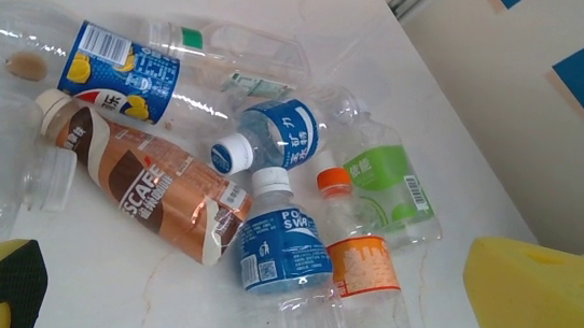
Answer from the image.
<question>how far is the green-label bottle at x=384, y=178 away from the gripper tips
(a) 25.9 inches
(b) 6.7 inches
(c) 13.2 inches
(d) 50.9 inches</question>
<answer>(c)</answer>
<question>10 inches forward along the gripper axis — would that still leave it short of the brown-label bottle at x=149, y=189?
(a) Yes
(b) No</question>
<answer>(b)</answer>
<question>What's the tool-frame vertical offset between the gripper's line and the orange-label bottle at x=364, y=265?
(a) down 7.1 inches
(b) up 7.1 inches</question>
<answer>(a)</answer>
